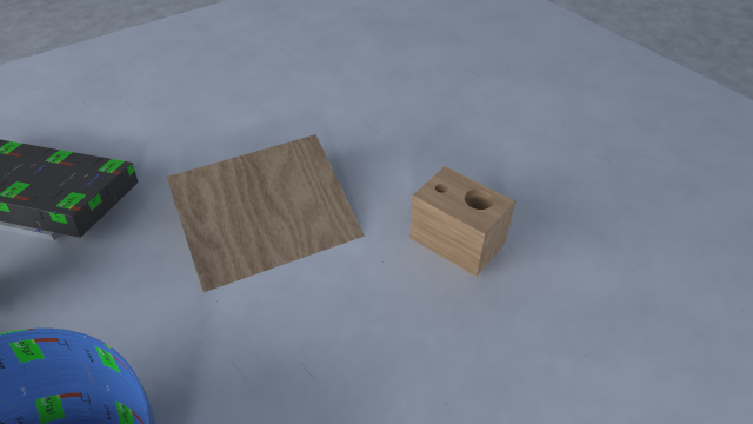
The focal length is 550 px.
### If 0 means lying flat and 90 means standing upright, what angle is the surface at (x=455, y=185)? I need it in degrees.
0

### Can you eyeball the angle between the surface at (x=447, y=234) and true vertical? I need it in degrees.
0

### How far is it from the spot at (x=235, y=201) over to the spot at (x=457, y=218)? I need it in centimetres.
20

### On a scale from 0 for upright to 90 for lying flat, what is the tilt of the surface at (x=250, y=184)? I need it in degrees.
74

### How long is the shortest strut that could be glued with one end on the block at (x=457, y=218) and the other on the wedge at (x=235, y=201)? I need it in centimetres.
4

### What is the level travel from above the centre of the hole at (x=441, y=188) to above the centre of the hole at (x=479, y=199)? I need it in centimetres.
3

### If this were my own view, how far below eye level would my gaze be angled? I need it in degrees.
46

